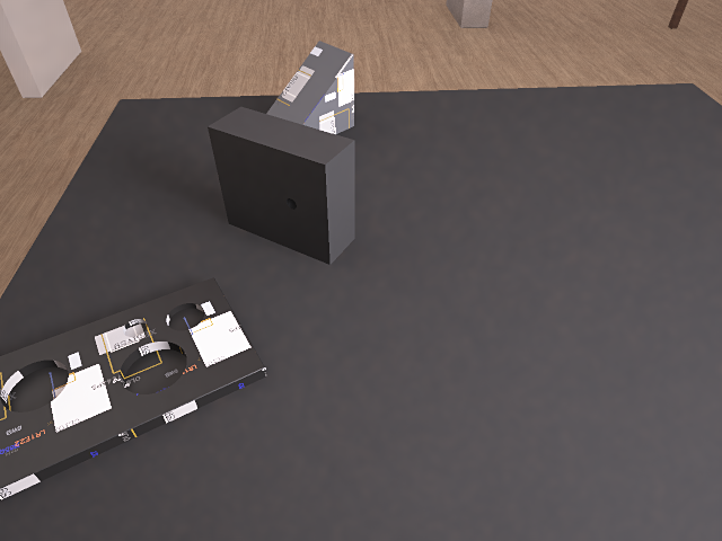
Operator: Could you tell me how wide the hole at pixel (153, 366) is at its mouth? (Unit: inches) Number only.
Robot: 1.8
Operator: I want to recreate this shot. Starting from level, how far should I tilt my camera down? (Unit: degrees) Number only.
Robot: 43
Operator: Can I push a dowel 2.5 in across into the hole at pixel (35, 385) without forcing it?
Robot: No.
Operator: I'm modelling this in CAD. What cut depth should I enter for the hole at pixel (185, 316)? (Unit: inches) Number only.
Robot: 0.2
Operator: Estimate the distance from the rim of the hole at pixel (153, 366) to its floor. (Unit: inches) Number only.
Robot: 0.4
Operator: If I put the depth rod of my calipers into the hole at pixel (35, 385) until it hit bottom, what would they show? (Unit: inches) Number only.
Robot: 0.3
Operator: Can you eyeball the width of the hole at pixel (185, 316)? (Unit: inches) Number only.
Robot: 1.1
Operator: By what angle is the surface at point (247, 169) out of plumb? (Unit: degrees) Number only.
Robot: 0
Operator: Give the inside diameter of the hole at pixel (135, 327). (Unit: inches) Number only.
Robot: 0.7
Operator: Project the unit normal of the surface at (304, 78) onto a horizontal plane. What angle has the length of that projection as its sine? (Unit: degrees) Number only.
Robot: 36
